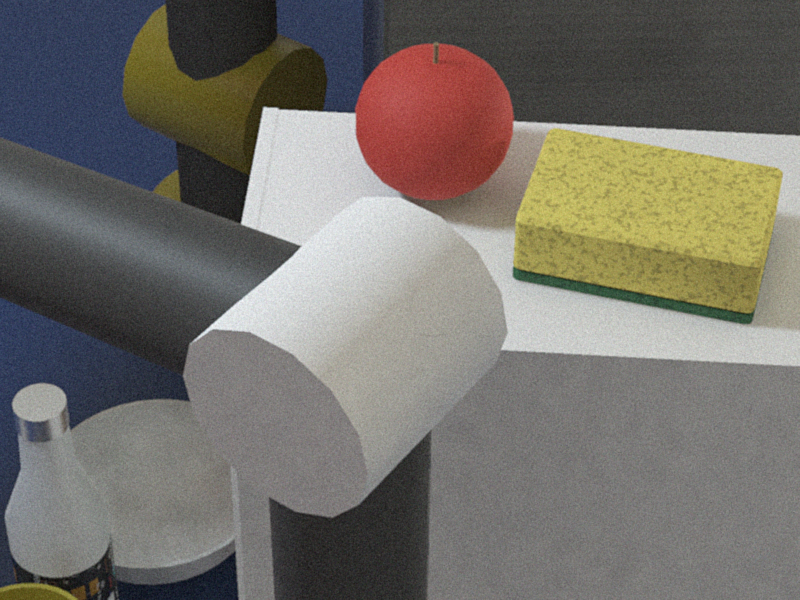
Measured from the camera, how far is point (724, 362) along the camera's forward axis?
88.4cm

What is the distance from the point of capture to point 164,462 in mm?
1406

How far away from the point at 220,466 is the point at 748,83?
445 millimetres

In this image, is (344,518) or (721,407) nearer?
(344,518)

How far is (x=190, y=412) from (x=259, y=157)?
1.459 feet

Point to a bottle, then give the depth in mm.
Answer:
(57,505), 1172 mm

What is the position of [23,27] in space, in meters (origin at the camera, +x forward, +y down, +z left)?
(1.810, -0.242, 0.335)

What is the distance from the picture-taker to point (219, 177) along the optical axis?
1.508m

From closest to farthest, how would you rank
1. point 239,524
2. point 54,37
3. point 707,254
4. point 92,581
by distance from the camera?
point 707,254 → point 239,524 → point 92,581 → point 54,37

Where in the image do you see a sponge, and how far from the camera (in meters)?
[647, 225], 0.894 meters

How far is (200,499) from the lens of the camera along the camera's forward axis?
139.2cm

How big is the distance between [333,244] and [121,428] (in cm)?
84.3

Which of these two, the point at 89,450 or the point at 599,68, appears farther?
the point at 89,450

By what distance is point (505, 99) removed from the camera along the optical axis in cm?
93.7

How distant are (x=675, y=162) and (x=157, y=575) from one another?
0.519 m

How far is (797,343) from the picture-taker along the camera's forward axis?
0.893 meters

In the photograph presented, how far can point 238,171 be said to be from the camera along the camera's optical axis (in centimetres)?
150.5

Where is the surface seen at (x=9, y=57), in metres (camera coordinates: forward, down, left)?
(1.776, -0.212, 0.341)

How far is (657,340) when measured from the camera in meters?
0.893
